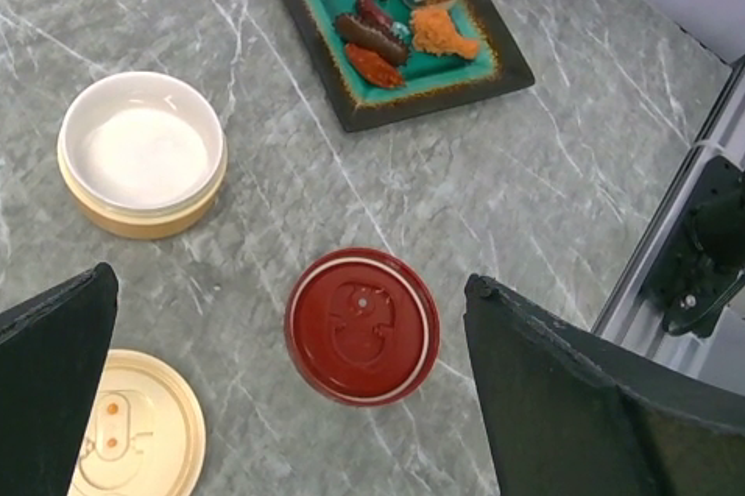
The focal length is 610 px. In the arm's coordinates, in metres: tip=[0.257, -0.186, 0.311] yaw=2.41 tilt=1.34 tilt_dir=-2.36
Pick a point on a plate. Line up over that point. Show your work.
Plate: pixel (315, 30)
Where the gripper would land: (205, 424)
Error right in the picture ≈ 0.068 m
Error up in the picture ≈ 0.333 m
Picture right, in the arm's axes = (cos(yaw), sin(yaw)) = (cos(2.41), sin(2.41)) = (-0.744, 0.668)
Picture up, in the arm's axes = (-sin(yaw), cos(yaw)) = (-0.668, -0.744)
Move = error right · picture right + error up · picture up = 0.068 · (-0.744, 0.668) + 0.333 · (-0.668, -0.744) = (-0.273, -0.202) m
Target = tip + move = (0.257, -0.186) + (-0.273, -0.202) = (-0.016, -0.388) m
Distance to move = √((-0.273)² + (-0.202)²) = 0.340 m
Lined up to begin with (within 0.02 m)? 0.340 ≥ 0.02, so no
